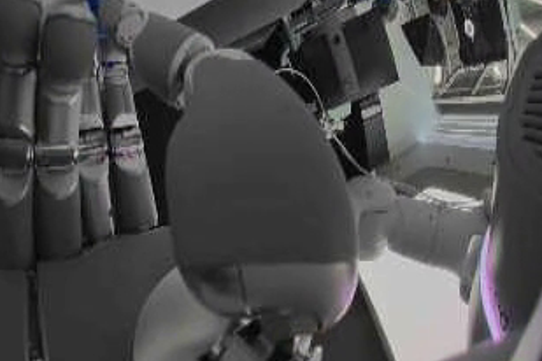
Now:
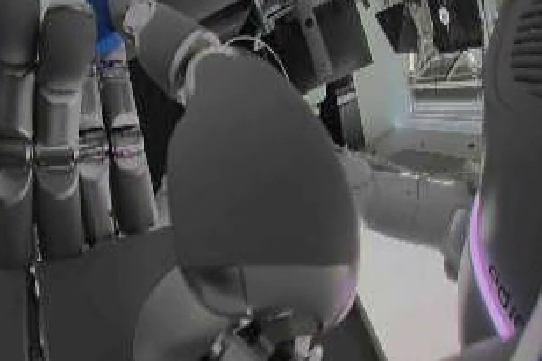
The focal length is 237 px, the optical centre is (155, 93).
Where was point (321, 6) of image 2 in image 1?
[349, 22]
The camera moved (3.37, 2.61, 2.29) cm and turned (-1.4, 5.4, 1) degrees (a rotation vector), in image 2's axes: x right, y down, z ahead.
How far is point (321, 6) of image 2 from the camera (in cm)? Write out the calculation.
In image 1: (349, 22)
Lens distortion: too large to triangulate
Depth by eye ~ 92.6 cm
